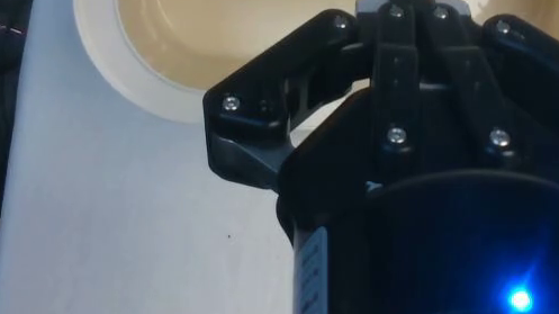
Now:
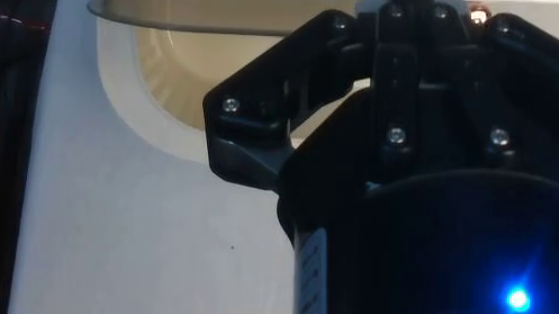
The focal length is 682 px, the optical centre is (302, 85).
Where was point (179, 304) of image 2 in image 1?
[172, 301]
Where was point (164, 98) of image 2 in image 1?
[153, 57]
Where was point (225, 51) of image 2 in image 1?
[221, 22]
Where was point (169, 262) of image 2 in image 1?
[161, 255]
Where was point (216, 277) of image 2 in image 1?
[212, 271]
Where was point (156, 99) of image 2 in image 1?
[145, 59]
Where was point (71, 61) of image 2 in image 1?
[55, 34]
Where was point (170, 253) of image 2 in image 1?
[162, 245]
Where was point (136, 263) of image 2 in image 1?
[126, 257]
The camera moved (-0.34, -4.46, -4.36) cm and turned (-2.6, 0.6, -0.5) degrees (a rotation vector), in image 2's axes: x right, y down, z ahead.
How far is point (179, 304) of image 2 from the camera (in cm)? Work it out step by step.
Match in image 1: (172, 301)
Lens distortion: small
Corrected for the turn = (172, 301) rotated by (2.6, -0.6, 0.5) degrees = (165, 267)
Disparity in y = 267 - 304 = -37 px
Pixels from centre = 267 - 85 = 182 px
Depth = (focal length · move down - pixels from centre · move ahead) / disparity = (682 · (-4.46) - 182 · (-4.36)) / (-37) = (-3041.72 - (-793.52)) / (-37) = -2248.2 / (-37) = 60.8 cm
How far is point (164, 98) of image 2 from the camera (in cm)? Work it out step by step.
Match in image 1: (153, 57)
Lens distortion: small
Corrected for the turn = (153, 57) rotated by (2.6, -0.6, 0.5) degrees = (145, 24)
Disparity in y = 24 - 98 = -74 px
Pixels from centre = 24 - 85 = -61 px
Depth = (focal length · move down - pixels from centre · move ahead) / disparity = (682 · (-4.46) - (-61) · (-4.36)) / (-74) = (-3041.72 - 265.96) / (-74) = -3307.68 / (-74) = 44.7 cm
